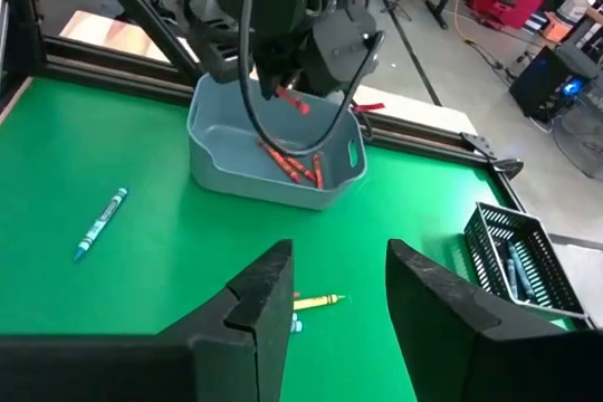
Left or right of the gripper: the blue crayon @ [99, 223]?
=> left
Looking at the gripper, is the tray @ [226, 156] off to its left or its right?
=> left
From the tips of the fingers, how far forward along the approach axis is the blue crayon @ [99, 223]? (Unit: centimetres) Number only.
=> 21.8
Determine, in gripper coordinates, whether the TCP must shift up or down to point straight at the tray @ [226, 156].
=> down
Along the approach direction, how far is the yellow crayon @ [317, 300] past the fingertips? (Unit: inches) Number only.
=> 8.5
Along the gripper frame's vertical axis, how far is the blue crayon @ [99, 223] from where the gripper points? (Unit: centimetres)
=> down by 8.7
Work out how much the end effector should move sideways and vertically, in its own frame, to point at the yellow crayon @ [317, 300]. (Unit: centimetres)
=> left by 0.6, down by 17.3
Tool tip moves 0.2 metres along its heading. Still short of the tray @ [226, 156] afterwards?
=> Yes
